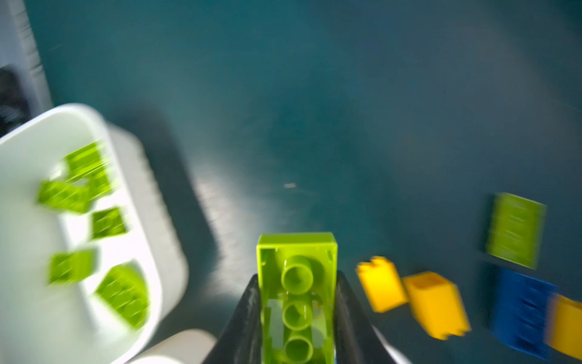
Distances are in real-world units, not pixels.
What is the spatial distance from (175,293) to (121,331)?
96mm

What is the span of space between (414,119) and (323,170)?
0.124 m

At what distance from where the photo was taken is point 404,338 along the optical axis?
21.9 cm

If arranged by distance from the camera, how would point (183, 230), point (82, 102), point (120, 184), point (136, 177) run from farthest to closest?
point (82, 102) > point (183, 230) > point (136, 177) > point (120, 184)

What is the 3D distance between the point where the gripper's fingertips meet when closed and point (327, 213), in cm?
15.2

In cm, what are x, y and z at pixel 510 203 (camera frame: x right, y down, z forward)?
(23.2, 3.4, 21.7)

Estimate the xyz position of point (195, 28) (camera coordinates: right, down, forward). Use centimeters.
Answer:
(-13.8, -18.8, 29.0)

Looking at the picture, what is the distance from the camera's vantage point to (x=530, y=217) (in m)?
0.213

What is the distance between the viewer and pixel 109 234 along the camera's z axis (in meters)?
0.245

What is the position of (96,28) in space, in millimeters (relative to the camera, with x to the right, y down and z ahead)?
(-293, -198, 303)

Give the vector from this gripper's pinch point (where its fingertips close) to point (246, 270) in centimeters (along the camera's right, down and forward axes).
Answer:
(-5.3, 6.0, 14.5)

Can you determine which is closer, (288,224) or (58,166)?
(288,224)

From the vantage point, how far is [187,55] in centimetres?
28.5

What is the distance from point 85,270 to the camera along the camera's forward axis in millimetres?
247

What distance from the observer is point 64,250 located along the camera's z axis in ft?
0.836

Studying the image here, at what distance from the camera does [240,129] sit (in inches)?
10.41

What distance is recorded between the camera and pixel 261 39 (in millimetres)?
280

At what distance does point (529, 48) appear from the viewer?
0.250m

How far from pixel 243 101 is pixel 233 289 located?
218mm

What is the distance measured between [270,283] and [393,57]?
0.287 meters

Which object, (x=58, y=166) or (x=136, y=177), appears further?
(x=58, y=166)

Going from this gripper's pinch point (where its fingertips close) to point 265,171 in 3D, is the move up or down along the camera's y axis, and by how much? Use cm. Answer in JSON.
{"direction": "up", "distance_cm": 4.9}

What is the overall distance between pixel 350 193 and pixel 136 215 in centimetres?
22.2

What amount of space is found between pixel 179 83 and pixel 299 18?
18.5 centimetres

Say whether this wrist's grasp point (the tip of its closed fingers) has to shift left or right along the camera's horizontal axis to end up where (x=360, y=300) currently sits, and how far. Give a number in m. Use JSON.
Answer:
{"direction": "right", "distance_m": 0.077}

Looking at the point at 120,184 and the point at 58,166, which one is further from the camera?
the point at 58,166

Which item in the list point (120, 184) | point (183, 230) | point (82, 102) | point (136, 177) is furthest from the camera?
point (82, 102)
